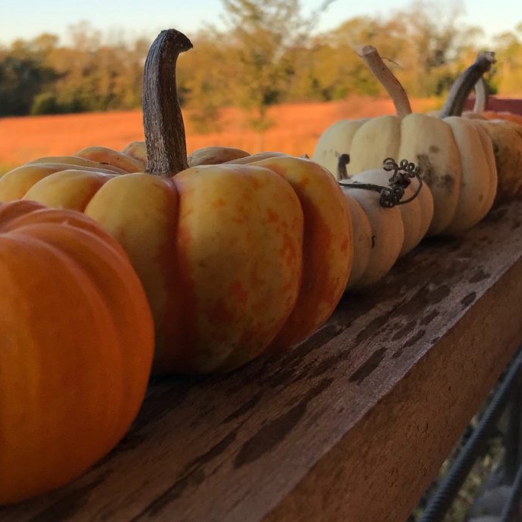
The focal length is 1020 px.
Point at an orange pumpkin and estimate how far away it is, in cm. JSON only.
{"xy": [214, 233], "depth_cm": 27.2}
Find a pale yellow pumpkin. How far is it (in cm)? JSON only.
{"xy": [423, 147], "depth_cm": 48.0}
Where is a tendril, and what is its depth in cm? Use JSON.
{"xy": [394, 182], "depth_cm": 39.6}
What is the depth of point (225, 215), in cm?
27.2
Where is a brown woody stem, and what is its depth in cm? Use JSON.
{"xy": [164, 105], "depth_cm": 30.1}
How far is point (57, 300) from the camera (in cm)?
22.5
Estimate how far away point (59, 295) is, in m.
0.23
